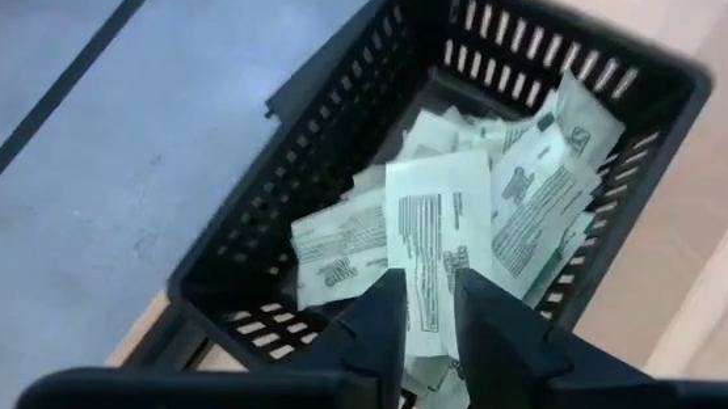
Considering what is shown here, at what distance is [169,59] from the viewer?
1.32 m

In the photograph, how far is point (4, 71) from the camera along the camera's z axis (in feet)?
4.72

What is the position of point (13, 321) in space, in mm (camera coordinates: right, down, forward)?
(-952, 320, 1171)

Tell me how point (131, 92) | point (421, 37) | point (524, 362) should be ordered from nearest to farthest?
point (524, 362), point (421, 37), point (131, 92)

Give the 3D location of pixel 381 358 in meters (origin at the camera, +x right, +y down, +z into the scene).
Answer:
(0.003, 0.023, 0.062)

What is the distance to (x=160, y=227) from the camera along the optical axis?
3.815 feet

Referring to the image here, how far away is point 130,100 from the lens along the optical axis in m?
1.31

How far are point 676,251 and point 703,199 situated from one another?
0.082ft

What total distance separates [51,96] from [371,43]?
1.58m

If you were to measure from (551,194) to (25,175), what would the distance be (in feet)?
5.23

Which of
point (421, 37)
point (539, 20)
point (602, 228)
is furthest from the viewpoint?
point (421, 37)

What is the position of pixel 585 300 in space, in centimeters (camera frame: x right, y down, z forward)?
(6.3, 2.7, 11.7)

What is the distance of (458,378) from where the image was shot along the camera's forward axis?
13.1cm

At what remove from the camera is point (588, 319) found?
6.41 inches

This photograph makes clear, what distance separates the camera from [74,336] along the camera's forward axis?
3.690ft

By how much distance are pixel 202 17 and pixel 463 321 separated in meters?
1.48

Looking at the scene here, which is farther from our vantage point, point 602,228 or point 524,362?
point 602,228

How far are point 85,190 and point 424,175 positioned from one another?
1.38 meters

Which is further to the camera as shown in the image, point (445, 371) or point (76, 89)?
point (76, 89)

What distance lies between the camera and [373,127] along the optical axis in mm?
187

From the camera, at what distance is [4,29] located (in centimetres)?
148.6

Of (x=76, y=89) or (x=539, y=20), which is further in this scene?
(x=76, y=89)

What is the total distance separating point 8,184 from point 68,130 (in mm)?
238
